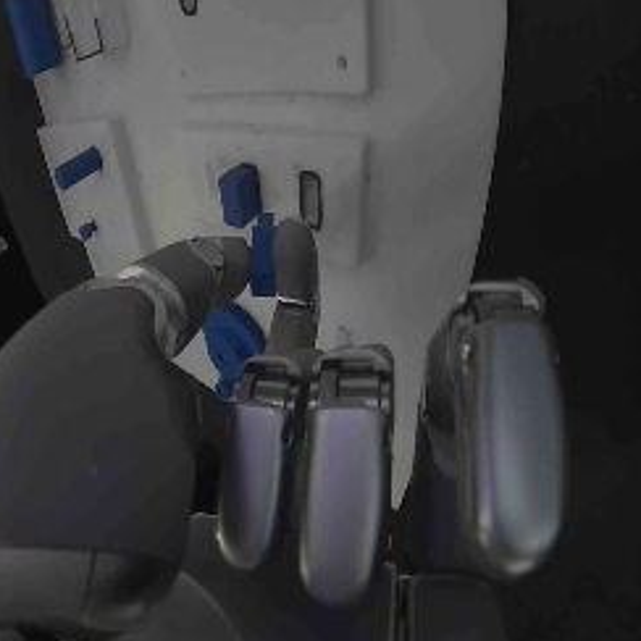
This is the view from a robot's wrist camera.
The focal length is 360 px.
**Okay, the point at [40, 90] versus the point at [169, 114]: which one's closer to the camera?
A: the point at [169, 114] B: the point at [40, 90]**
A

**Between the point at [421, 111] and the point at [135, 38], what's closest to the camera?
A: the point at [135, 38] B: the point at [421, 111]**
B

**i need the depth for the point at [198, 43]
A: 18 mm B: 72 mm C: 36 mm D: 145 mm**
D

